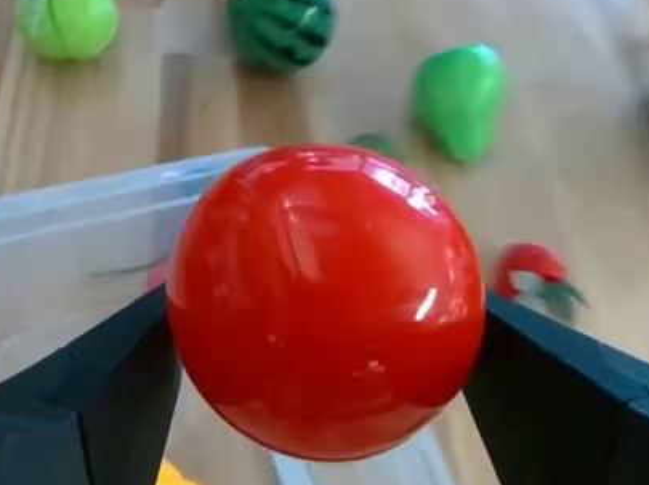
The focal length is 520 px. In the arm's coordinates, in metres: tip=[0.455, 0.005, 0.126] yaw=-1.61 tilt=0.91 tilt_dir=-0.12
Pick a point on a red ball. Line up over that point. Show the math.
Red ball: pixel (326, 296)
Spot straight below the gripper: (323, 302)
Gap right in the picture ≈ -0.008 m
Gap up in the picture ≈ -0.012 m
Picture right, in the arm's axes = (cos(yaw), sin(yaw)) = (cos(-1.61), sin(-1.61)) = (-0.039, -0.999)
Picture up, in the arm's axes = (-sin(yaw), cos(yaw)) = (0.999, -0.039)
Move = gap right × picture right + gap up × picture up = -0.008 × (-0.039, -0.999) + (-0.012) × (0.999, -0.039) = (-0.012, 0.008) m
Target = tip + move = (0.455, 0.005) + (-0.012, 0.008) = (0.443, 0.013) m
Length of the move = √((-0.012)² + 0.008²) = 0.014 m
Lined up already (within 0.02 m)? 0.014 < 0.02, so yes
